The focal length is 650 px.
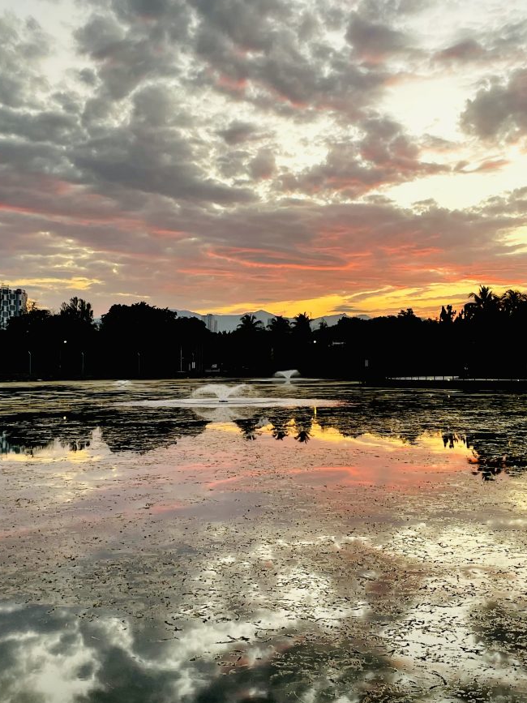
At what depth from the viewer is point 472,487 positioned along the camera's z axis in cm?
1161

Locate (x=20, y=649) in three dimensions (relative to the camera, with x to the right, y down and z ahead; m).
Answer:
(-1.99, 2.45, 5.41)

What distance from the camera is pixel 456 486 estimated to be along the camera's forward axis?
1178 centimetres

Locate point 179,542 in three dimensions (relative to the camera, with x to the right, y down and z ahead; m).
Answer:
(-1.06, 2.44, 8.31)

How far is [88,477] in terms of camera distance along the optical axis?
12829 millimetres

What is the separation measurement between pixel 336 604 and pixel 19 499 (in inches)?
268

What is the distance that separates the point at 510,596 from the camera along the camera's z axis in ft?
20.9

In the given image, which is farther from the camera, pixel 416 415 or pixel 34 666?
pixel 416 415

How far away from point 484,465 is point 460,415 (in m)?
12.5

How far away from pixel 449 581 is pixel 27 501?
23.3ft

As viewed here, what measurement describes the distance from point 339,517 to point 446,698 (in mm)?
4977

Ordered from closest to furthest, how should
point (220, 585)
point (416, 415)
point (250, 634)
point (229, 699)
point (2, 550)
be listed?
point (229, 699), point (250, 634), point (220, 585), point (2, 550), point (416, 415)

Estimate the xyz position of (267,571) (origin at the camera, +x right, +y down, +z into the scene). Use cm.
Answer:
(5, 243, 719)

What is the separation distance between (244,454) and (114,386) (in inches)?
1726

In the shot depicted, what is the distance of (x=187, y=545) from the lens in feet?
27.0

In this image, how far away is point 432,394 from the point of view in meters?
41.8

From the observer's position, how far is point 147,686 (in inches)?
188

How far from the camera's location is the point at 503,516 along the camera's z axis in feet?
31.2

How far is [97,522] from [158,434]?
35.0 ft

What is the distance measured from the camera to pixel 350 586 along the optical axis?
21.9 ft

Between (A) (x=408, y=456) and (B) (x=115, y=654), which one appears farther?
(A) (x=408, y=456)

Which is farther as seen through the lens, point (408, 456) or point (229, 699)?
point (408, 456)

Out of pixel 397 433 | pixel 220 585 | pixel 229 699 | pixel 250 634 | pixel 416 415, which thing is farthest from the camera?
pixel 416 415
